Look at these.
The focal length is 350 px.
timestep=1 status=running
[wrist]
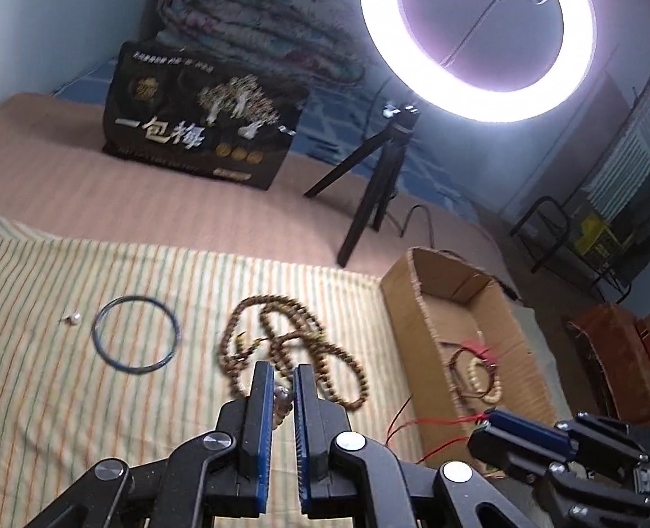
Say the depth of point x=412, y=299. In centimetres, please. 33.6
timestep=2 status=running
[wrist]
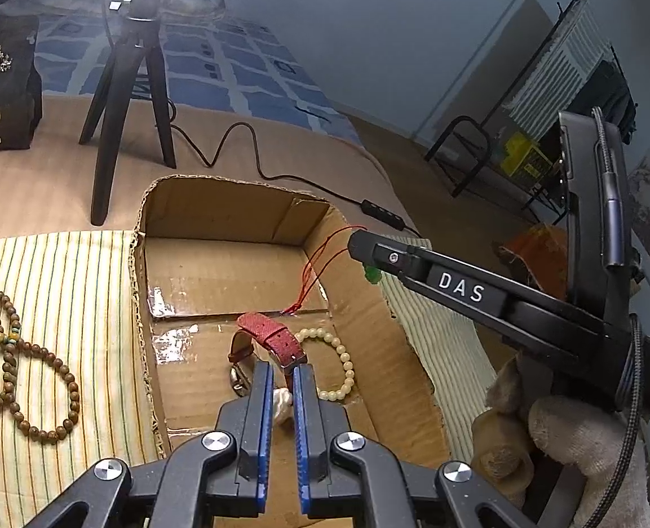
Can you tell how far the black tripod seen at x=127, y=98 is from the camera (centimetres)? 22.3
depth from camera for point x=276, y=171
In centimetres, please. 42.6
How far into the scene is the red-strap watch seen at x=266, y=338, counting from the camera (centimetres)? 19.2
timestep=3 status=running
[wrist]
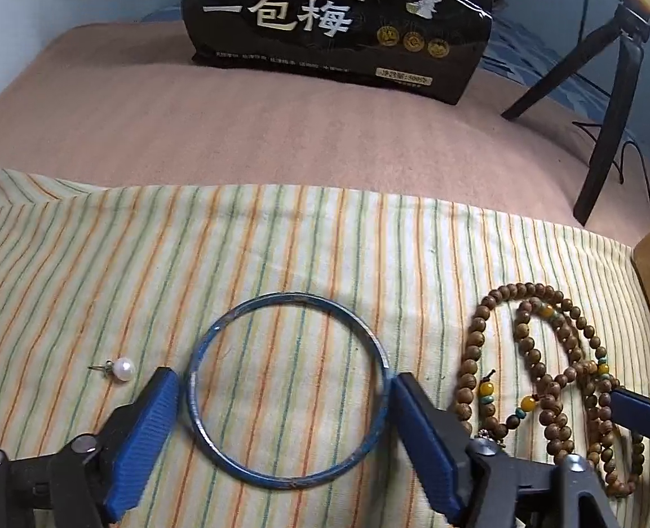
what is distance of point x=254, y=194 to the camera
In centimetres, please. 15.3
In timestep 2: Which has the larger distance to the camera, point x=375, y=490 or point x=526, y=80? point x=526, y=80
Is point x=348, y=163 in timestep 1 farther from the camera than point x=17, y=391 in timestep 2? Yes.
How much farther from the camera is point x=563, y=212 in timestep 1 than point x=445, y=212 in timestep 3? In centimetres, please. 145.1
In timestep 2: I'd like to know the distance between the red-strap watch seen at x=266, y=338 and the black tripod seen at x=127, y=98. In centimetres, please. 21.8
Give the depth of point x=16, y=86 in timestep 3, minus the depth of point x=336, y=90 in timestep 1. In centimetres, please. -86.0
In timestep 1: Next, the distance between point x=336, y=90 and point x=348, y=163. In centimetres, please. 78.0
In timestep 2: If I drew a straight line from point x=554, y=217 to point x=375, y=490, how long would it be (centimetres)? 327.2
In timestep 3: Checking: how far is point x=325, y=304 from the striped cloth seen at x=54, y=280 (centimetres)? 11.4
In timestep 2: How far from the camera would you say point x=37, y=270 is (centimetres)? 19.0
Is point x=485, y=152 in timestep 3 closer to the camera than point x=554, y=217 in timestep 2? Yes.
